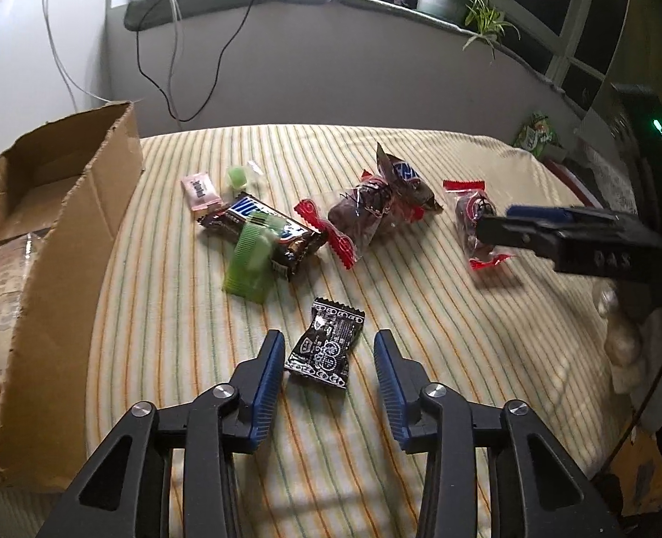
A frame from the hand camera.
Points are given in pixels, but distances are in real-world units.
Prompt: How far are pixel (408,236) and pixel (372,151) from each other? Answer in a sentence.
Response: The actual distance between pixel (408,236) and pixel (372,151) is close to 12.0 centimeters.

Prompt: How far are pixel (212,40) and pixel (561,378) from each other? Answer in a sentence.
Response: The actual distance between pixel (212,40) and pixel (561,378) is close to 69.9 centimeters.

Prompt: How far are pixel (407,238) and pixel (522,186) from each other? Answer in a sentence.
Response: The actual distance between pixel (407,238) and pixel (522,186) is close to 24.6 centimeters.

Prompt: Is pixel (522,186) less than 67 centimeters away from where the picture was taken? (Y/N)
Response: Y.

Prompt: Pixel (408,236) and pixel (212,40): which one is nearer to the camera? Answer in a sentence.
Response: From the camera's viewpoint, the closer of pixel (408,236) and pixel (212,40) is pixel (408,236).

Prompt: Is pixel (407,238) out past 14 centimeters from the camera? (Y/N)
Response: Y.

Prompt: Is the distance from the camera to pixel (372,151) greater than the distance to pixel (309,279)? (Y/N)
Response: Y.

